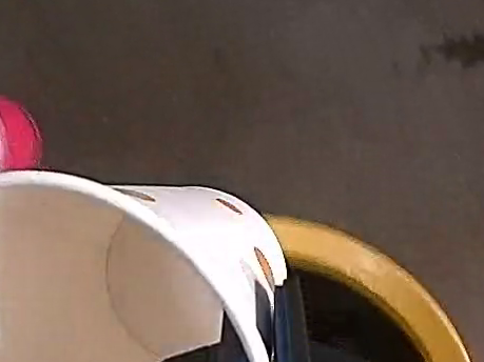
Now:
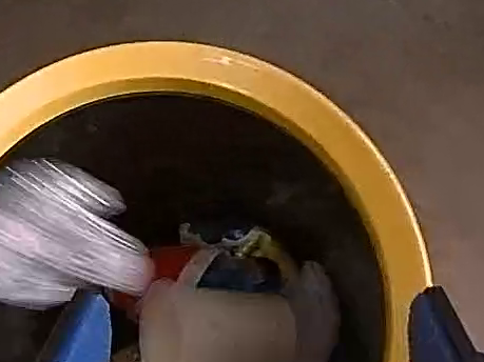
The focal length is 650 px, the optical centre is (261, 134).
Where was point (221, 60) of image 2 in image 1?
[326, 239]
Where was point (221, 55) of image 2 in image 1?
[326, 234]
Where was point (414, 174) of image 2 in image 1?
[469, 334]
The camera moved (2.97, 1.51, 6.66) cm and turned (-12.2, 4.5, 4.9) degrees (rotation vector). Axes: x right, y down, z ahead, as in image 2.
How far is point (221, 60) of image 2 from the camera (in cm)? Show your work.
Match in image 1: (326, 239)
Lens distortion: small
Without the rotation = (326, 239) rotated by (12.2, -4.5, -4.9) degrees = (277, 96)
Disparity in x = 277 - 221 = 56 px
Pixels from centre = 277 - 261 = 16 px
Depth = (focal length · move right - pixels from centre · move ahead) / disparity = (650 · 2.97 - 16 · 6.66) / 56 = (1930.5 - 106.56) / 56 = 1823.94 / 56 = 32.6 cm
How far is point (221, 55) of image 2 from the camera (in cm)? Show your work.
Match in image 1: (326, 234)
Lens distortion: small
Without the rotation = (326, 234) rotated by (12.2, -4.5, -4.9) degrees = (277, 91)
Disparity in x = 277 - 221 = 56 px
Pixels from centre = 277 - 261 = 16 px
Depth = (focal length · move right - pixels from centre · move ahead) / disparity = (650 · 2.97 - 16 · 6.66) / 56 = (1930.5 - 106.56) / 56 = 1823.94 / 56 = 32.6 cm
